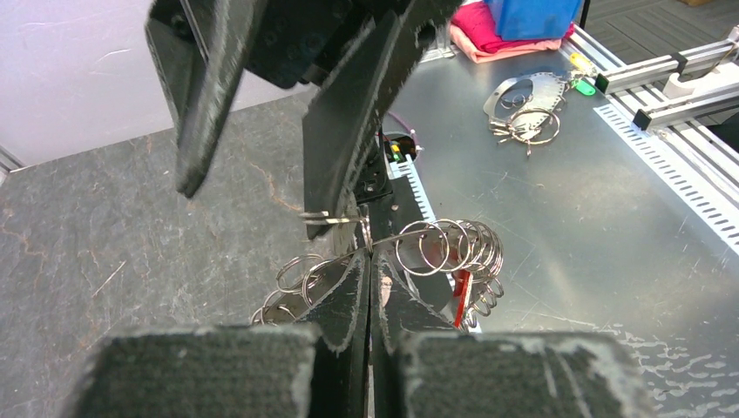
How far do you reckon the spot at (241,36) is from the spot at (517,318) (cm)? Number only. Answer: 44.9
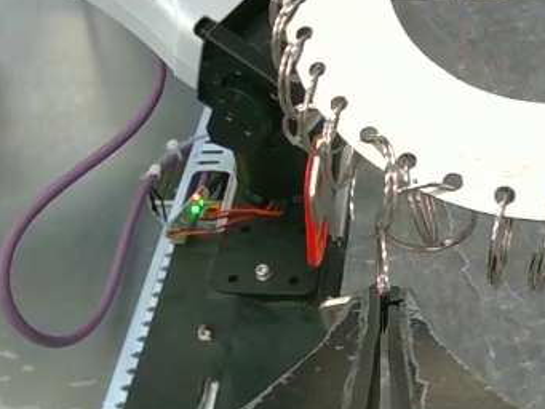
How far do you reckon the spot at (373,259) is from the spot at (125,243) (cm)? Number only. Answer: 16.1
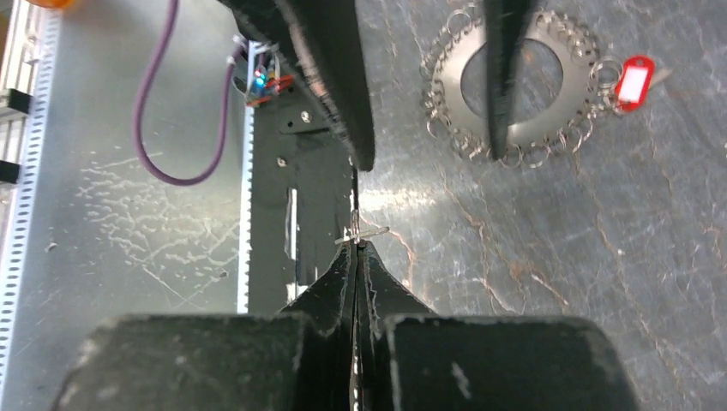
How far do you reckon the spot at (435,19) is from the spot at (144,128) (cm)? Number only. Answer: 36.8
